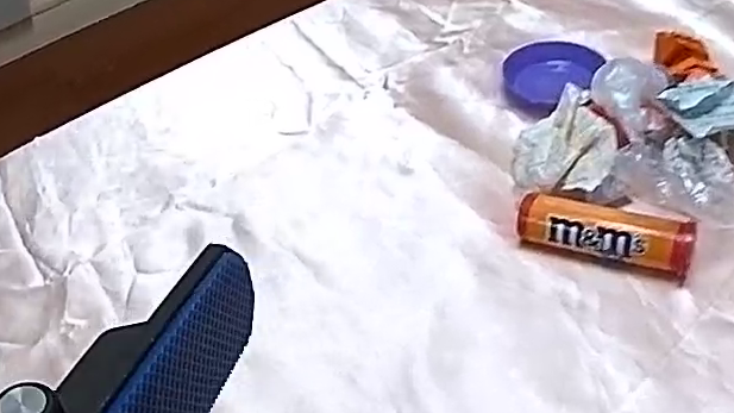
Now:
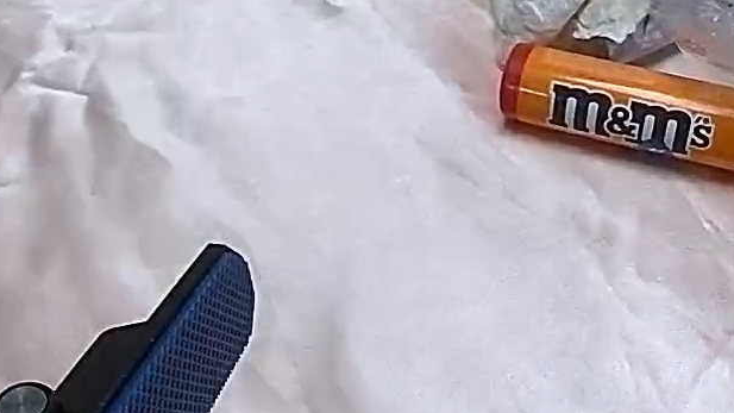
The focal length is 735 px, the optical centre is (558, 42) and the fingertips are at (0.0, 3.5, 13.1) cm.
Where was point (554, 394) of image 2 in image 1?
[543, 396]
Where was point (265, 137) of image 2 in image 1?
[359, 249]
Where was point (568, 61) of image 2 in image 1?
[559, 203]
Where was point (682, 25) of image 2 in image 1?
[629, 181]
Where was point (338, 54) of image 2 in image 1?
[410, 198]
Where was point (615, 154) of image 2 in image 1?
[588, 259]
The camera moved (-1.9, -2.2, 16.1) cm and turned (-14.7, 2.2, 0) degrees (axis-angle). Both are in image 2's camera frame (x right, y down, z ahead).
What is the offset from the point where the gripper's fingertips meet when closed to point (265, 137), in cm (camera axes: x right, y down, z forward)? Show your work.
Same point in image 1: (359, 249)
Lens distortion: too large to triangulate
Estimated depth ≈ 26.5 cm
Right of the camera ≈ -11.2 cm
Down from the camera ≈ 3.7 cm
Offset = (right, down, depth) - fingertips = (-11.2, 3.7, 26.5) - (0.0, 3.5, 13.1) = (-11.2, 0.2, 13.4) cm
Would closing now pinch that exact spot? no
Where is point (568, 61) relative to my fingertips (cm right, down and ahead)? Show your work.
Same point in image 1: (559, 203)
Lens distortion: too large to triangulate
Estimated depth ≈ 25.2 cm
Right of the camera = (x - centre x) * depth / focal length = (568 - 558) * 25.2 / 735 = 0.3 cm
Down from the camera = (y - centre y) * depth / focal length = (61 - 42) * 25.2 / 735 = 0.7 cm
Offset = (right, down, depth) - fingertips = (0.3, 0.7, 25.2) - (0.0, 3.5, 13.1) = (0.3, -2.8, 12.1) cm
Would closing now pinch that exact spot? no
